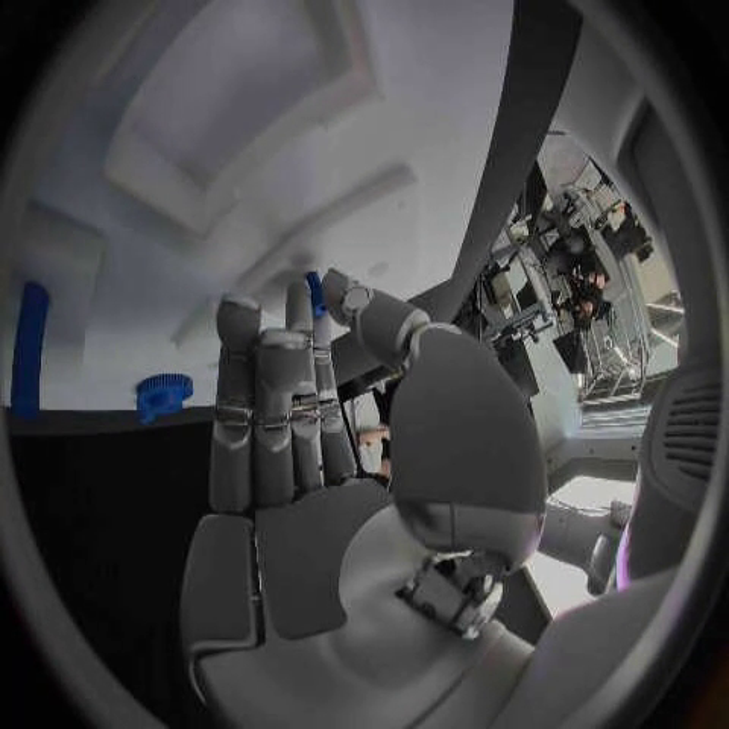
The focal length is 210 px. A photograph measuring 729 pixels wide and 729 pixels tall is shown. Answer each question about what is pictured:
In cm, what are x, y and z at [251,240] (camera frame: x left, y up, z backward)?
(5.3, 4.8, -8.5)

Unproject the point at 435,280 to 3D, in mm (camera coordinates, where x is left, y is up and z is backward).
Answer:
(-90, 78, -223)

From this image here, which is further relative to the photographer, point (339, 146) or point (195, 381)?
point (195, 381)

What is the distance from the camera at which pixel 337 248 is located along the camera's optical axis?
115mm

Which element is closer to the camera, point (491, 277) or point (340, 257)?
point (340, 257)

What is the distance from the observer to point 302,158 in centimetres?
6.2

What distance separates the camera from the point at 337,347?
325 millimetres

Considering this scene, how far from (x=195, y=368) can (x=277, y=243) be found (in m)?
0.15

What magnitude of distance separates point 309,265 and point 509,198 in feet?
0.57

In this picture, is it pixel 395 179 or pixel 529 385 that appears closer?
pixel 395 179

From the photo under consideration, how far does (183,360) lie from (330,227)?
157 mm

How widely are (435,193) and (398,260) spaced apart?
57mm

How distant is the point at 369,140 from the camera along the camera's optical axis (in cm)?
6.5

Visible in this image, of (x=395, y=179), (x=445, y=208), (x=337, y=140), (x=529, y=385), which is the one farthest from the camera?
(x=529, y=385)

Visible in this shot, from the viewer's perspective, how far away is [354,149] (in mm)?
66

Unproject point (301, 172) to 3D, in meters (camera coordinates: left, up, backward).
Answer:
(0.023, 0.062, -0.067)

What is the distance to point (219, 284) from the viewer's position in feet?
0.32

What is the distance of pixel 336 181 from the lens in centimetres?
7.7

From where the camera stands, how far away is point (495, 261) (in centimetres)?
101.2

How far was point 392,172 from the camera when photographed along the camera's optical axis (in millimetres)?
82

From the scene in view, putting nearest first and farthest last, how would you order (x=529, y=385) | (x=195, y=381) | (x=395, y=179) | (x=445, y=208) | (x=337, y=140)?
(x=337, y=140) → (x=395, y=179) → (x=445, y=208) → (x=195, y=381) → (x=529, y=385)

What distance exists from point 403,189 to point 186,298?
5.22 inches

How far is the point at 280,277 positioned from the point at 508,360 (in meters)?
1.41
